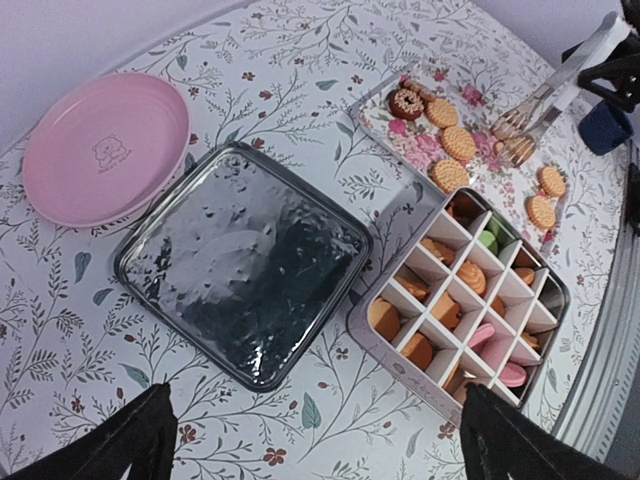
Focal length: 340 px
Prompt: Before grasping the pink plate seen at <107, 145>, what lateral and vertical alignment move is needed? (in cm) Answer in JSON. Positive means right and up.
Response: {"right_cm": -23.0, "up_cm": 4.0}

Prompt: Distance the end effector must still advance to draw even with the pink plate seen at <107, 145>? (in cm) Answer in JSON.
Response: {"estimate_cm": 26.4}

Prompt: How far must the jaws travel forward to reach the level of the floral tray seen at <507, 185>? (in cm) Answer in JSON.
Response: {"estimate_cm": 32.4}

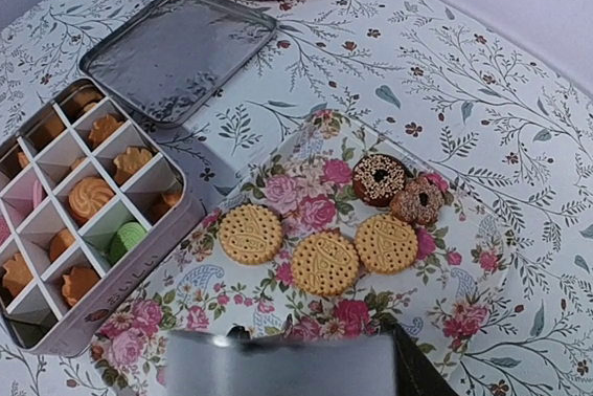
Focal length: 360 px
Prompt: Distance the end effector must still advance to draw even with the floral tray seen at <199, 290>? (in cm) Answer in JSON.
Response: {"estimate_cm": 11.7}

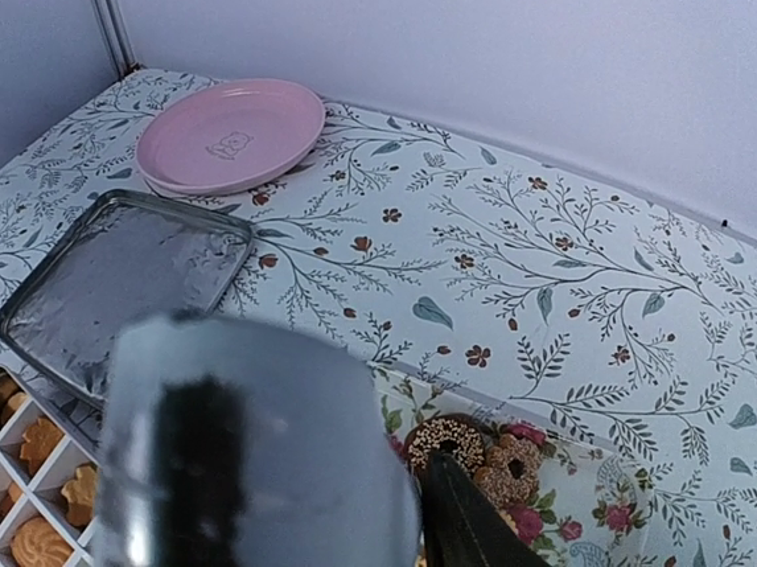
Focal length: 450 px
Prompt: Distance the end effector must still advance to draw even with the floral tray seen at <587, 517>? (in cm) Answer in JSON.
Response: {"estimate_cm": 5.0}

